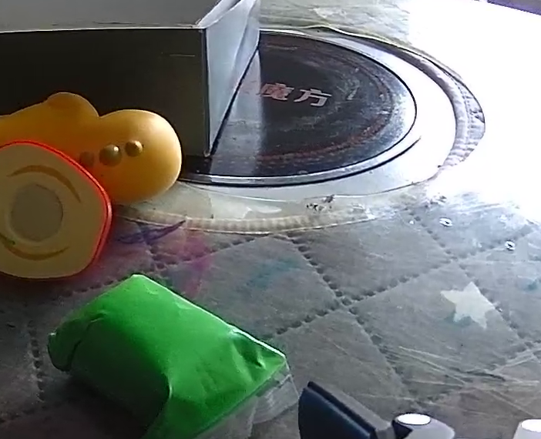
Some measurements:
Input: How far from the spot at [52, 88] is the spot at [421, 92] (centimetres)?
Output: Straight line: 24.0 cm.
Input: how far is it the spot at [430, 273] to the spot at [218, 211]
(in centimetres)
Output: They're about 9.7 cm apart.
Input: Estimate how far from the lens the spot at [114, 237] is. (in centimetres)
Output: 24.0 cm, roughly.
